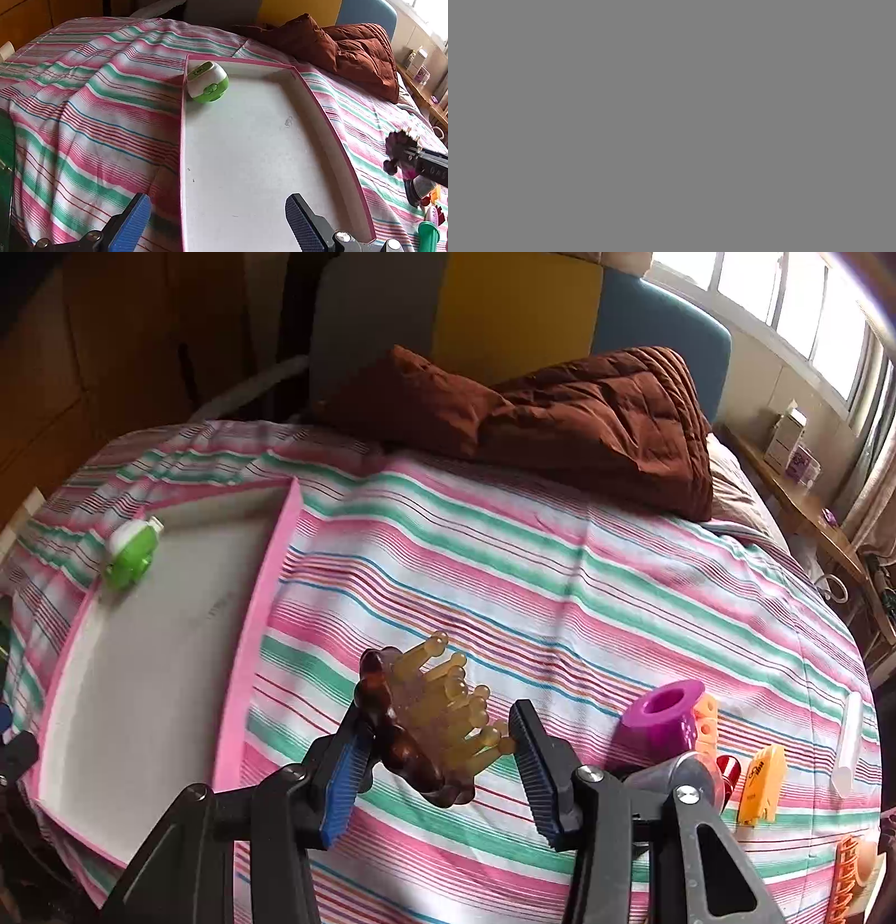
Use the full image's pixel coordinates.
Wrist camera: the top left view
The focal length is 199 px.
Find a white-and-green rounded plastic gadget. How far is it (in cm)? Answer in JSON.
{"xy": [207, 81], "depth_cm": 21.9}
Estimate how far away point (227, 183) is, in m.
0.191
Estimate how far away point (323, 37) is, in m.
0.359
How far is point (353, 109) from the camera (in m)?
0.334
